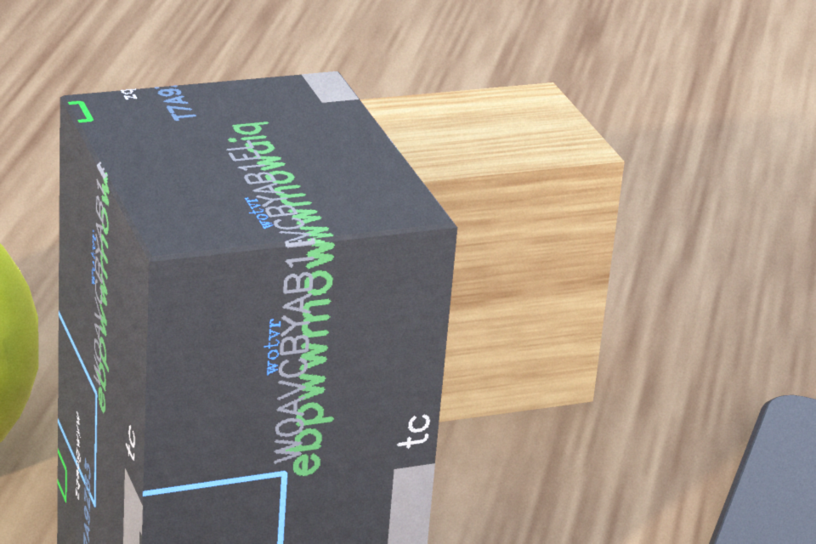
From the lens, the spot at pixel x=318, y=296 is about 519 mm away.
From the lens, the spot at pixel x=615, y=55 is about 917 mm away.
From the lens, the spot at pixel x=439, y=496 is about 663 mm away.
From the lens, the spot at pixel x=640, y=34 is about 936 mm away.
From the lens, the spot at pixel x=483, y=280 is about 675 mm away.
From the lens, the spot at pixel x=54, y=271 is about 751 mm away.
Along the camera's viewing axis, the spot at pixel x=91, y=249 is 549 mm out.
